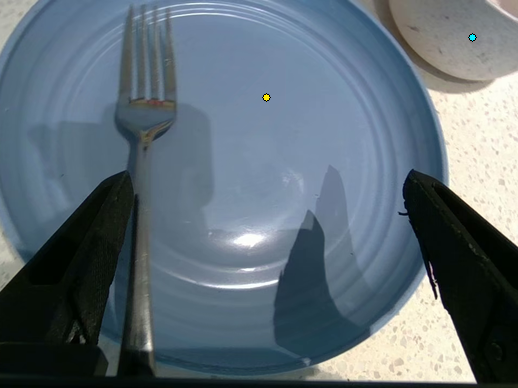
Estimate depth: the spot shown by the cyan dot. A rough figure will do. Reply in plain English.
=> 8 inches from the camera.
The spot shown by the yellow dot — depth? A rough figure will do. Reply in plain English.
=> Its depth is about 7 inches.
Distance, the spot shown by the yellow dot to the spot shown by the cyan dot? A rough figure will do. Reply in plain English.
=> Roughly 5 inches in a straight line.
